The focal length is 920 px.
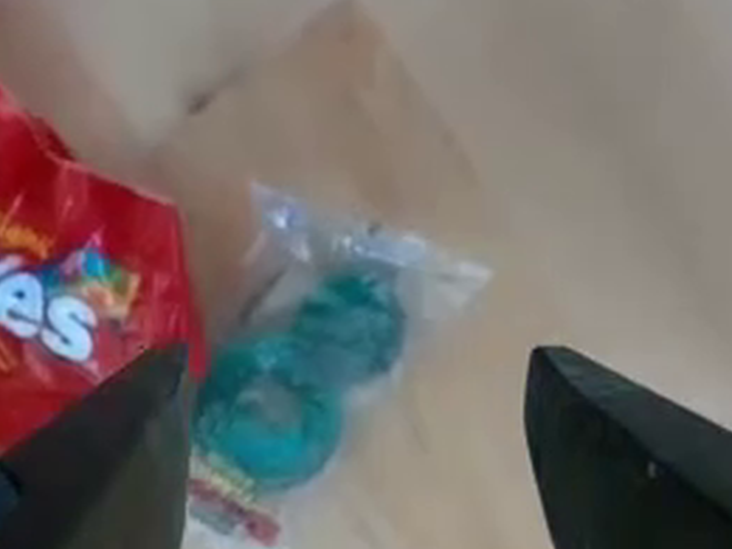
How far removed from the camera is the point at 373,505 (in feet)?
0.53

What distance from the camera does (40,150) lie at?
0.483ft

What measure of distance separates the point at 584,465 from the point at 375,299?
0.06m

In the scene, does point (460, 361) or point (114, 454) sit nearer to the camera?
point (114, 454)

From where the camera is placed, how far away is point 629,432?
0.281ft

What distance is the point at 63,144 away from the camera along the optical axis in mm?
153

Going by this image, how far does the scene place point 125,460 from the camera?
0.07 metres

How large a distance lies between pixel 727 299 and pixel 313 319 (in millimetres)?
64

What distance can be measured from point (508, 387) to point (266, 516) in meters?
0.05

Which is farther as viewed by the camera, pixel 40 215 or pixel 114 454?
pixel 40 215

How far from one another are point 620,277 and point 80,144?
0.09 metres

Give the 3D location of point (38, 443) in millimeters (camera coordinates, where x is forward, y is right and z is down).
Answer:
(76, -28, 14)

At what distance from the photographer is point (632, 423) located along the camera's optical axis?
8.7cm

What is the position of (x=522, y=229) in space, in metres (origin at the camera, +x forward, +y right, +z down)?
(0.145, 0.024, -0.007)

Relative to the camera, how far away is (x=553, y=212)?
143 mm

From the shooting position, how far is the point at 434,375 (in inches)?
6.02
